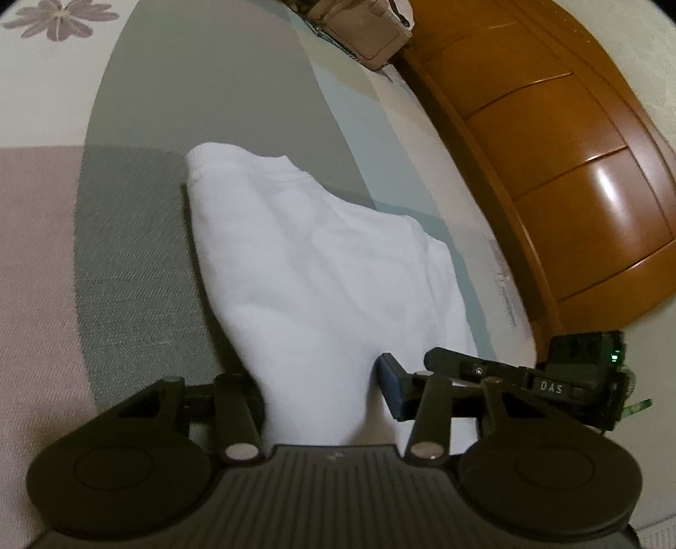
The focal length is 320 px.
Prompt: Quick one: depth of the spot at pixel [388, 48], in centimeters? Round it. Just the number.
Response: 52

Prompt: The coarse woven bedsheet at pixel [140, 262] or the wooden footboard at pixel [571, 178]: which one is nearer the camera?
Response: coarse woven bedsheet

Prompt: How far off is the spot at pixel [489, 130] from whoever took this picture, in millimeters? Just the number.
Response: 650

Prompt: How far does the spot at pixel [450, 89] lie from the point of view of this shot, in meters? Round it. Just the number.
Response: 0.70

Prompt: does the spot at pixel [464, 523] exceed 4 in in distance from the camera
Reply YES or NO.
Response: NO

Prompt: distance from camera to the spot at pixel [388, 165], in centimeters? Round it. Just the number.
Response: 36

